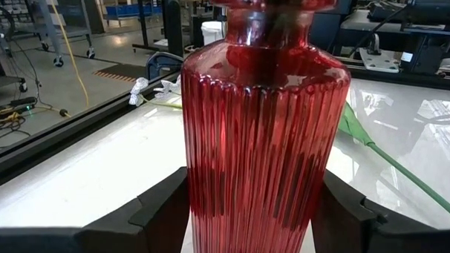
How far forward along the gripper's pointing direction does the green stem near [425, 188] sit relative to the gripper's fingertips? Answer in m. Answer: around 0.057 metres
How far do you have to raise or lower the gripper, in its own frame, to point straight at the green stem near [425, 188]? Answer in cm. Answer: down: 4.2 centimetres
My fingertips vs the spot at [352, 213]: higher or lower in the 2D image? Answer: higher
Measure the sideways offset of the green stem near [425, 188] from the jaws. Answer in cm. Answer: right: 14.2 centimetres
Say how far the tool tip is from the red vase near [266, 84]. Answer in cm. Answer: around 5.9 centimetres
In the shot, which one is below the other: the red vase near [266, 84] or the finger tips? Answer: the finger tips
